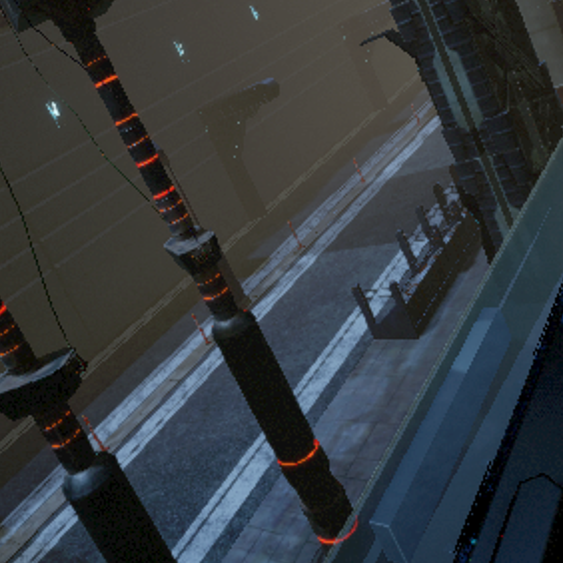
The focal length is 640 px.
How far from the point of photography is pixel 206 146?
2408 cm

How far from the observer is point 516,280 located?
498 inches

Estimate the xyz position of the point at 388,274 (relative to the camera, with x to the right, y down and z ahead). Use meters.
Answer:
(2.51, -0.29, 16.36)

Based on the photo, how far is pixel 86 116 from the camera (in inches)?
794

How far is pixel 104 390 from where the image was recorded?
56.7 feet

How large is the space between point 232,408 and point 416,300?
14.4 ft

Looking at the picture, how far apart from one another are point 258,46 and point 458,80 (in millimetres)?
17938

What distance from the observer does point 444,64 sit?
36.0ft

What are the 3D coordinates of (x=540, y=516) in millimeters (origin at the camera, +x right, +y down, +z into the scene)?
(734, 666, 2109)

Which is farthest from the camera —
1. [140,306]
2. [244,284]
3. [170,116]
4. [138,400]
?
[170,116]

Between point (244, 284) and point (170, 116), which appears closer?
point (244, 284)

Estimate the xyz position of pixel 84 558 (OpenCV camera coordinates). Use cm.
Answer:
(-353, 478, 1154)

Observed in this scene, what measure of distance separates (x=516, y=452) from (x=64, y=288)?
723 inches

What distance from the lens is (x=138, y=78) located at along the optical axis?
22007 mm

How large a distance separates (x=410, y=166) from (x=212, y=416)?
12.9 metres

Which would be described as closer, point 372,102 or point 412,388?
point 412,388

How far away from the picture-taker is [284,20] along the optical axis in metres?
29.0

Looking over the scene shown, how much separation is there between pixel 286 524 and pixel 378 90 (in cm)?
2700

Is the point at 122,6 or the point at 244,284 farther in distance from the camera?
the point at 122,6

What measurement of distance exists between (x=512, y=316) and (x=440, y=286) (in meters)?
1.89

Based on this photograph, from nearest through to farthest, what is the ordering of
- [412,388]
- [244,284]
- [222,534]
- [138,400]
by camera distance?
[222,534] < [412,388] < [138,400] < [244,284]

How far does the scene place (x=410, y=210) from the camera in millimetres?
19436

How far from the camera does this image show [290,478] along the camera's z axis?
8.27m
